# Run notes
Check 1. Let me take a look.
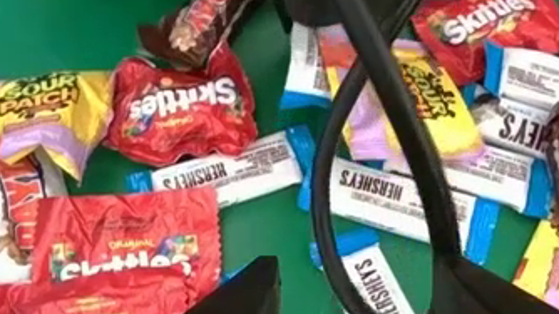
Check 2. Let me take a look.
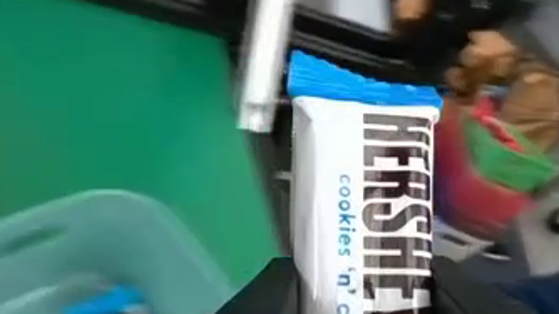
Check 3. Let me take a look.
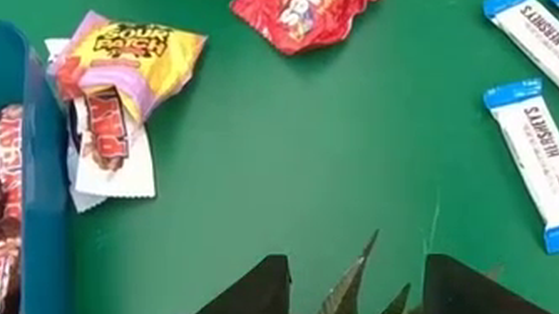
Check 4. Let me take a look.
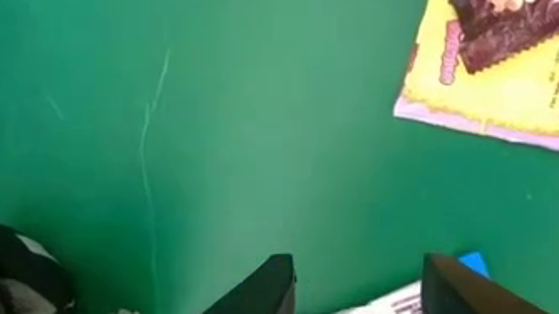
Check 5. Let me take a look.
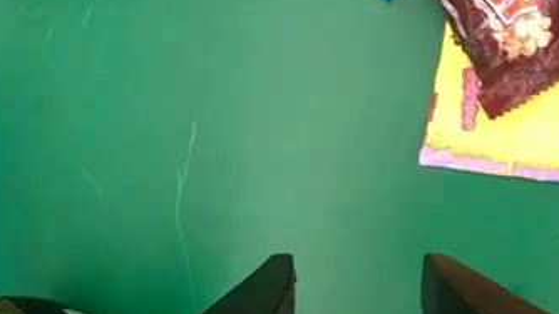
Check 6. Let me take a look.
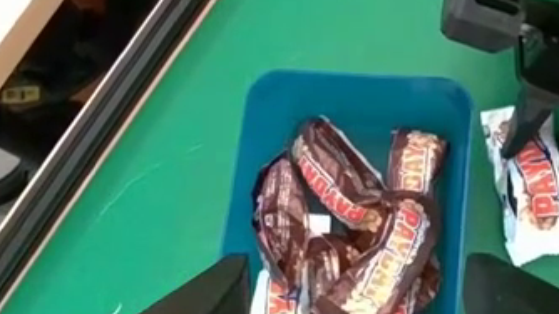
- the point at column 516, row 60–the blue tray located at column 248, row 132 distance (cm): 15
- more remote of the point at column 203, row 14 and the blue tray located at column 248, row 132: point at column 203, row 14
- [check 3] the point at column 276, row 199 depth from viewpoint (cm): 29
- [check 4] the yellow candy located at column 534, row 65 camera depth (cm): 21
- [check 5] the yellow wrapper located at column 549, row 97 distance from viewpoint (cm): 21
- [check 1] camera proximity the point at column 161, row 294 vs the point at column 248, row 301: point at column 248, row 301
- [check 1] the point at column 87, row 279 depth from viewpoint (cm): 24
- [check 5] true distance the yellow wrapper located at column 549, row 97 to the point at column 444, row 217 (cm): 6
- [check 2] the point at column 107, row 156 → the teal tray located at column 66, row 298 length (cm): 10
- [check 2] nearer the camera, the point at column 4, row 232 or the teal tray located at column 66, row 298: point at column 4, row 232
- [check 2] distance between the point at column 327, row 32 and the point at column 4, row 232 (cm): 40
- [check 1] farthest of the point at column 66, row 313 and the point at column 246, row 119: point at column 246, row 119
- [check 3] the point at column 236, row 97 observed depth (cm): 31
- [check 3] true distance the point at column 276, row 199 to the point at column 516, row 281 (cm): 13
